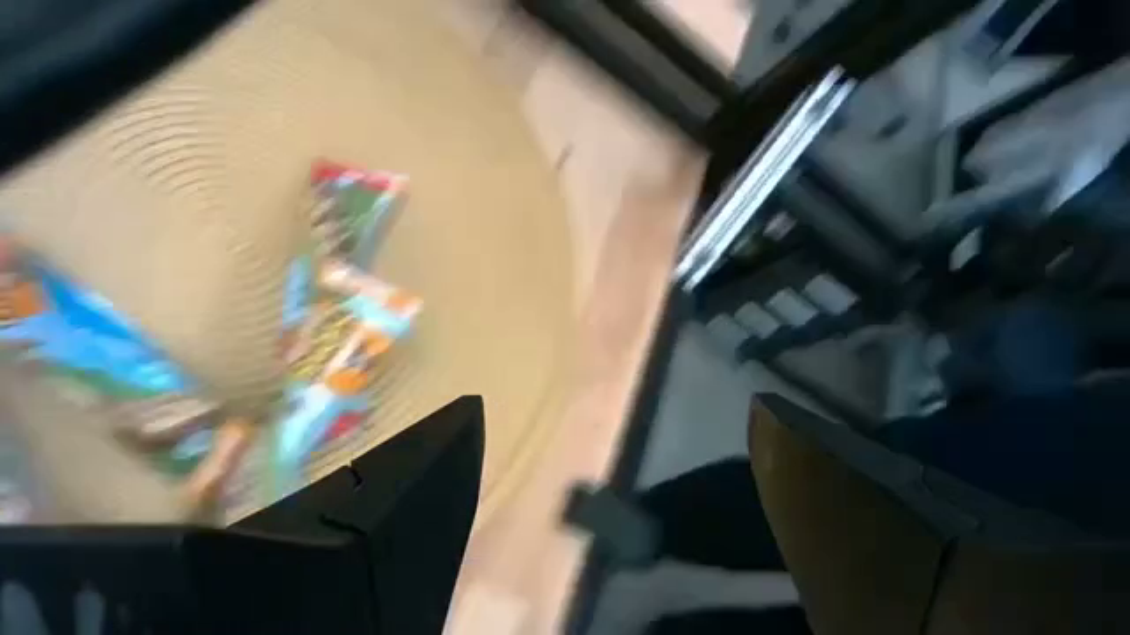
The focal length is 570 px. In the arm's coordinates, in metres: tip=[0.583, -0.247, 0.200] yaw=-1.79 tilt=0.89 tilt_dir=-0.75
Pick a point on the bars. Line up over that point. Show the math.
Bars: pixel (336, 302)
Where the gripper would land: (370, 499)
Error right in the picture ≈ -0.034 m
Error up in the picture ≈ 0.073 m
Picture right, in the arm's axes = (cos(yaw), sin(yaw)) = (cos(-1.79), sin(-1.79)) = (-0.217, -0.976)
Picture up, in the arm's axes = (-sin(yaw), cos(yaw)) = (0.976, -0.217)
Move = error right × picture right + error up × picture up = -0.034 × (-0.217, -0.976) + 0.073 × (0.976, -0.217) = (0.079, 0.017) m
Target = tip + move = (0.583, -0.247) + (0.079, 0.017) = (0.662, -0.230) m
Distance to move = √(0.079² + 0.017²) = 0.081 m
Lined up before the move (within 0.02 m)? 0.081 ≥ 0.02, so no
